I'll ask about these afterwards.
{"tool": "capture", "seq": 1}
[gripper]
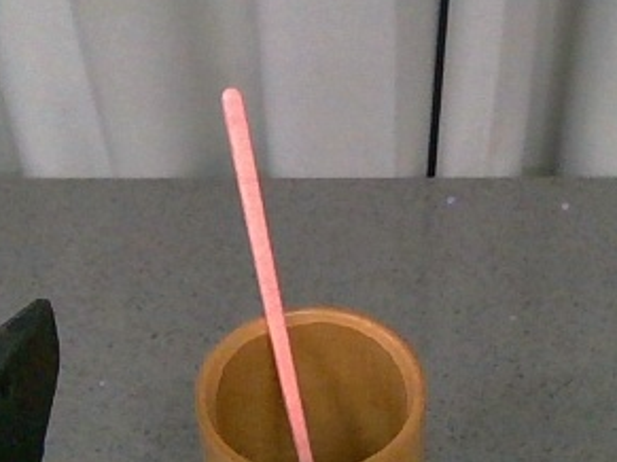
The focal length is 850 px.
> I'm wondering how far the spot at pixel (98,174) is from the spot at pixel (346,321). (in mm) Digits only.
379
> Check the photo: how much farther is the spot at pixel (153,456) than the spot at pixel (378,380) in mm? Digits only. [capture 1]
112
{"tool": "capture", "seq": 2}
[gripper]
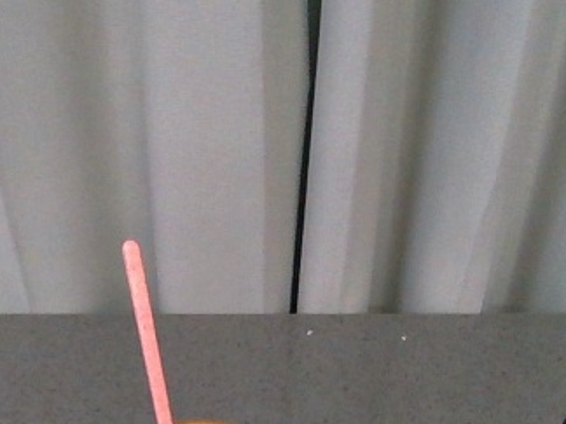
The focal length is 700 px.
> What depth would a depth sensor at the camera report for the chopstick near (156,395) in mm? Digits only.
304
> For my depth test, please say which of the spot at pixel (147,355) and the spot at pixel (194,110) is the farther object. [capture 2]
spot at pixel (194,110)
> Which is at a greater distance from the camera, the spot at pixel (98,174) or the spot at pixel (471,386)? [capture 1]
spot at pixel (98,174)
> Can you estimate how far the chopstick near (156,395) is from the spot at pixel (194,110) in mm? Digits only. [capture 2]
294
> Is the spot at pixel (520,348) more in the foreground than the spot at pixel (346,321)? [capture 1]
no
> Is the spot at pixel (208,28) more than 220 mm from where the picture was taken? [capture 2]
yes
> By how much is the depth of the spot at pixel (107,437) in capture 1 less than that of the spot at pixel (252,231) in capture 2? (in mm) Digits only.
148
